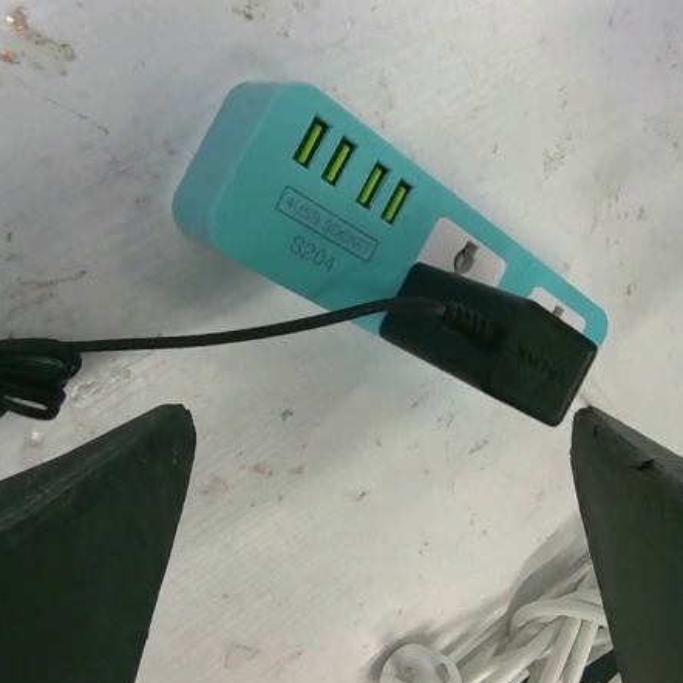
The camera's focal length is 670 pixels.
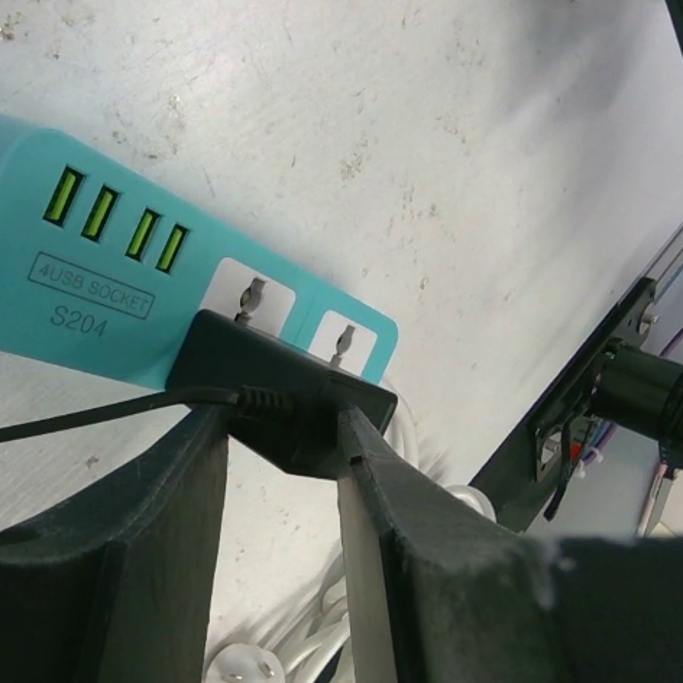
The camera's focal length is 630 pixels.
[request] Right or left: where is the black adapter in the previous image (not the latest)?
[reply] right
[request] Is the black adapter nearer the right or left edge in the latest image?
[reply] left
